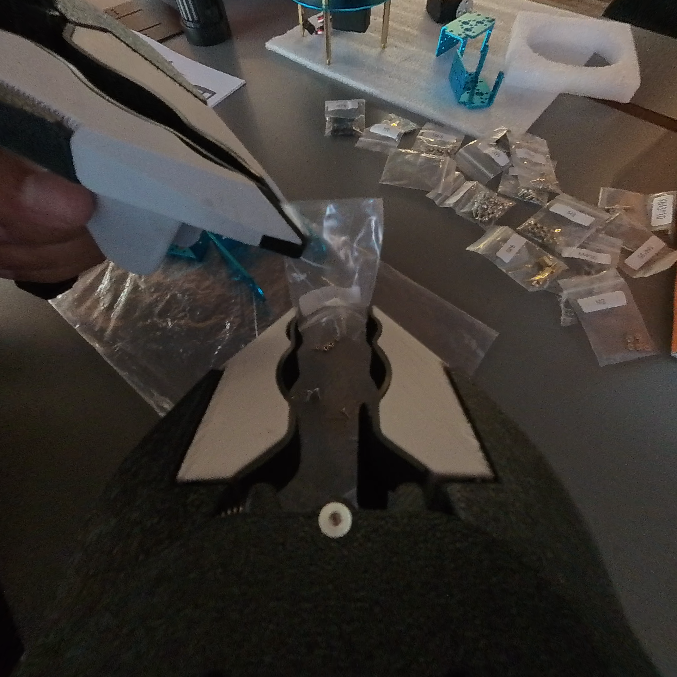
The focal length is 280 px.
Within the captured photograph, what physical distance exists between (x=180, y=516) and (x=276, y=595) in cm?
2.6

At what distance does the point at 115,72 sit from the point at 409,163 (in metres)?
0.22

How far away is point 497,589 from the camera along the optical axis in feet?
0.14

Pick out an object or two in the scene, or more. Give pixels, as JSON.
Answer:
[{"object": "larger clear bag", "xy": [153, 322]}, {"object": "small clear plastic bag", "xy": [337, 249]}]

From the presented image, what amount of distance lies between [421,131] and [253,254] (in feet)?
0.67

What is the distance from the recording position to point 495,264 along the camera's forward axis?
0.20 m

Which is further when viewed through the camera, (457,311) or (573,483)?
(457,311)

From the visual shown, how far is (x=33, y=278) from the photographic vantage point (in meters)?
0.14

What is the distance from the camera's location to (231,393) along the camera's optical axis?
0.08 m

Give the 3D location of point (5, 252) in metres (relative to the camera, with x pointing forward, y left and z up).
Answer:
(0.121, 0.142, 0.037)

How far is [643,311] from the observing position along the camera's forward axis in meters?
0.19

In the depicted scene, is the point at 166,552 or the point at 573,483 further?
the point at 573,483

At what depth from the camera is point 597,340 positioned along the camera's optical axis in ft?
0.59

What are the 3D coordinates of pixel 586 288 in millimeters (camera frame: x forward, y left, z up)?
(192, -168, 34)

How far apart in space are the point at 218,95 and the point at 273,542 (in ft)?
1.34

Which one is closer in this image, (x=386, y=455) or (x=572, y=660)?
(x=572, y=660)

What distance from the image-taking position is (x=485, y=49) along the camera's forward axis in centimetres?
27.8

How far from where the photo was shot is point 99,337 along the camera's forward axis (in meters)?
0.19
